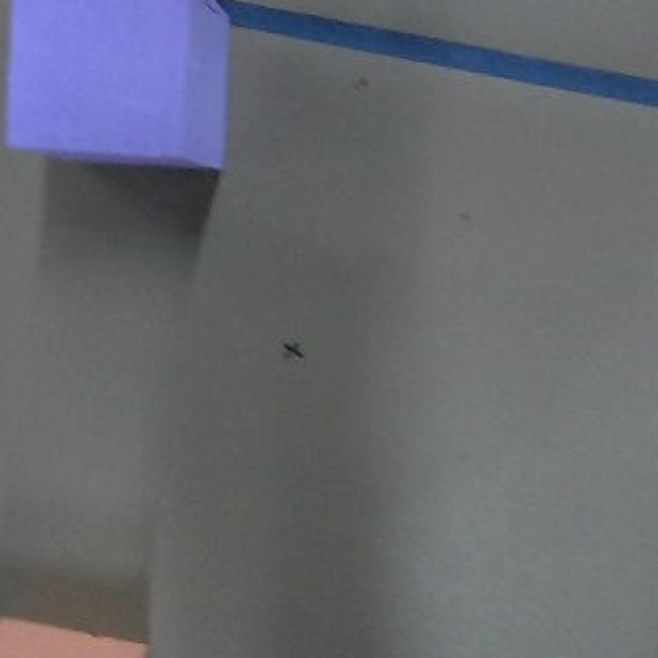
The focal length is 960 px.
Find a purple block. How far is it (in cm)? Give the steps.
Pixel: (117, 55)
Edges: (9, 62), (225, 73)
Size in pixels = sqrt((225 - 9)**2 + (73 - 62)**2) = 216 px
Real size ~ 7.6 cm
Depth = focal length * real size / size in pixels = 960 * 7.6 / 216 = 33.8 cm
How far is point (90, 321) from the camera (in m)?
0.379
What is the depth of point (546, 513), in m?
0.371
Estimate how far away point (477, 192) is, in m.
0.372
